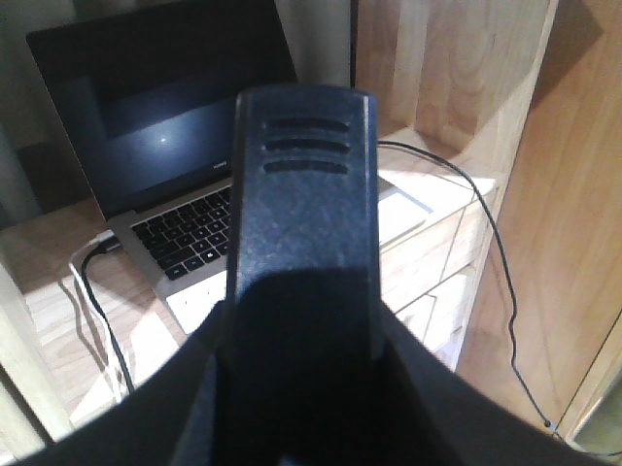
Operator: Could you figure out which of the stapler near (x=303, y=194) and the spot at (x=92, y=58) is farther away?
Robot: the spot at (x=92, y=58)
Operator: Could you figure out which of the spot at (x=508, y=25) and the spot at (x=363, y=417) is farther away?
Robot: the spot at (x=508, y=25)
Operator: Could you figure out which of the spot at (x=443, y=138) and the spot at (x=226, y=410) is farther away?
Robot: the spot at (x=443, y=138)
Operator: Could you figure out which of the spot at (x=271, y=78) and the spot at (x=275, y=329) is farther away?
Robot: the spot at (x=271, y=78)
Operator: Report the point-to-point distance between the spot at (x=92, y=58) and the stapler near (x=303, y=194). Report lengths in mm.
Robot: roughly 537 mm
